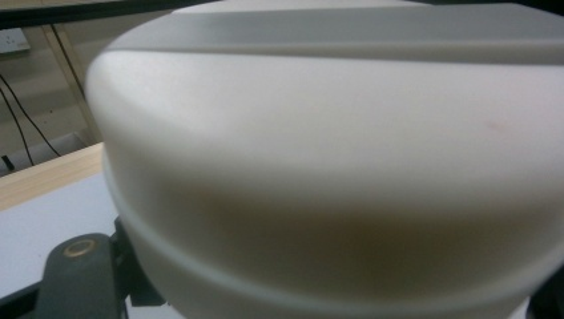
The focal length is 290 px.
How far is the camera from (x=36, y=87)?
1048mm

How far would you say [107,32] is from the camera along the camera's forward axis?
3.772 feet

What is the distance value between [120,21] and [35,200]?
118.5cm

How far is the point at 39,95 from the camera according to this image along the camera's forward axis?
3.485 feet

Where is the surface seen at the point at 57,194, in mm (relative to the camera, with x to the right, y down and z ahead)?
(-195, 30, 249)

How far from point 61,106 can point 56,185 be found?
108.8cm

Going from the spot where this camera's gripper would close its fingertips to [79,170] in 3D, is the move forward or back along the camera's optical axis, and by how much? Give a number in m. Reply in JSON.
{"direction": "forward", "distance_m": 0.196}

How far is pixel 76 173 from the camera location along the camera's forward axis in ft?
1.008

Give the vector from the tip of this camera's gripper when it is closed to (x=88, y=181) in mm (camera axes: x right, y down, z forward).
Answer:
(-187, 12, 149)

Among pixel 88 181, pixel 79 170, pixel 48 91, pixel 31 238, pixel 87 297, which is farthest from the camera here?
pixel 48 91

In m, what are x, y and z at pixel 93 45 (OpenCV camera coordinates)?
(-0.748, -0.452, 1.135)

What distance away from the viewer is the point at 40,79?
3.441 ft

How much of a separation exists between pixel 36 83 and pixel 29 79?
2.3cm

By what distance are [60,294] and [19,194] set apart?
31.1cm

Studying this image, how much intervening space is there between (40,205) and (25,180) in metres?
0.091

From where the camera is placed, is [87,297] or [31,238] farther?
[31,238]

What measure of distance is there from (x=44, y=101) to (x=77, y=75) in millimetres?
155

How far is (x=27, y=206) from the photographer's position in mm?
238

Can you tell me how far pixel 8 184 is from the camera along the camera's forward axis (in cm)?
29.4

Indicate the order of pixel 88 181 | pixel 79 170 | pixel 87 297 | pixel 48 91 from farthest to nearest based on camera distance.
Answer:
pixel 48 91 > pixel 79 170 > pixel 88 181 > pixel 87 297

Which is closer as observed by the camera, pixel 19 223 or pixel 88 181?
pixel 19 223

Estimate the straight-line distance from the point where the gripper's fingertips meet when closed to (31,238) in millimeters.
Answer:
222

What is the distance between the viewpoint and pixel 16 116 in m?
1.027

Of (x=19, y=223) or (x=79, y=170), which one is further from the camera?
(x=79, y=170)

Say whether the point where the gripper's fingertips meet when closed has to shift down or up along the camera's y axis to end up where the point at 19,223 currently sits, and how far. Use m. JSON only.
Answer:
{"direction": "down", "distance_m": 0.042}

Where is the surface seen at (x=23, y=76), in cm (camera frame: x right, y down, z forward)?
(-91.0, -29.3, 100.8)

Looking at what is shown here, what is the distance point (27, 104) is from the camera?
1044mm
